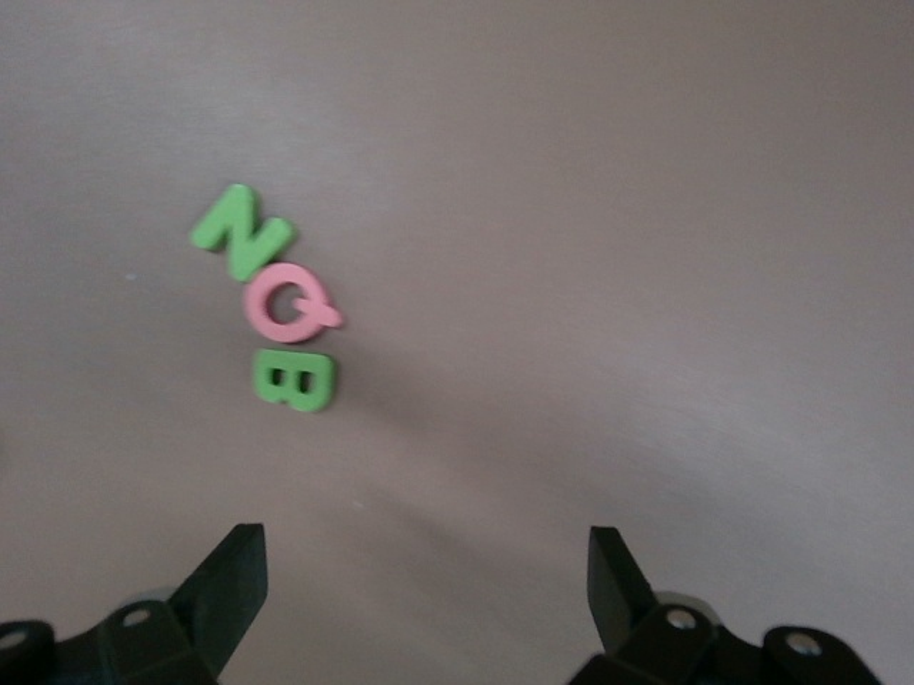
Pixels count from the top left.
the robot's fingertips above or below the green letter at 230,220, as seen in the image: Below.
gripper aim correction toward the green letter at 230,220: 0.084 meters left, 0.109 meters up.
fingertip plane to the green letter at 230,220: 0.070 meters.
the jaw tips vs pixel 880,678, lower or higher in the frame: Higher.
